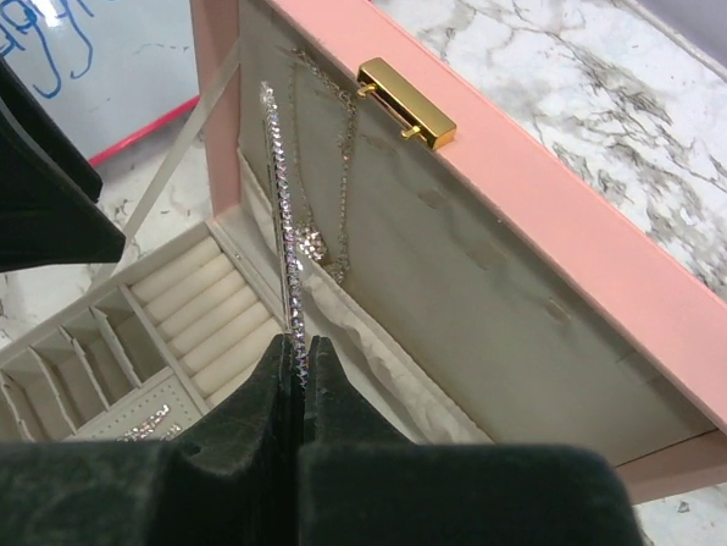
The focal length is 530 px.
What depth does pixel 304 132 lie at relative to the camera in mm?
225

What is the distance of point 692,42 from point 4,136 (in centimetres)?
55.6

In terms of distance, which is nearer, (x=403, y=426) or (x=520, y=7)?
(x=403, y=426)

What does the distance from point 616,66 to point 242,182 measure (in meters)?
0.368

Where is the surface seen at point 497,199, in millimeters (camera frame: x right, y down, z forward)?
(34, -18, 137)

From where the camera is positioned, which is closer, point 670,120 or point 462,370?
point 462,370

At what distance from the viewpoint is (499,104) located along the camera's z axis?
460 mm

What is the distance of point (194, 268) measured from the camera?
0.315m

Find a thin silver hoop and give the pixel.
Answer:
[282, 203]

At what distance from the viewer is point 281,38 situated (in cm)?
19.5

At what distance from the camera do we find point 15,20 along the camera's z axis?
0.346 m

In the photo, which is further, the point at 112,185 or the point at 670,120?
the point at 670,120

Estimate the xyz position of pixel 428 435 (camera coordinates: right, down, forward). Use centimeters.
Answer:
(3.2, 8.0, 26.3)

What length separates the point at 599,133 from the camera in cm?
44.8

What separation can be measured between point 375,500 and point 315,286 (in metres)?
0.232

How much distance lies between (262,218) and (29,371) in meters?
0.163

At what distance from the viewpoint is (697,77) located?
475 millimetres

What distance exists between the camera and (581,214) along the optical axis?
0.137 meters
